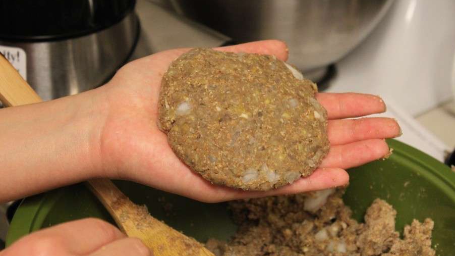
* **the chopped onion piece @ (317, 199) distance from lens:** 537 mm.
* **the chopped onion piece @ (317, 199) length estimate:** 23 mm.
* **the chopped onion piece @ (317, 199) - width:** 11 mm.
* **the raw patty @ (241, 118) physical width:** 100 mm.
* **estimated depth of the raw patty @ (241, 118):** 479 mm.
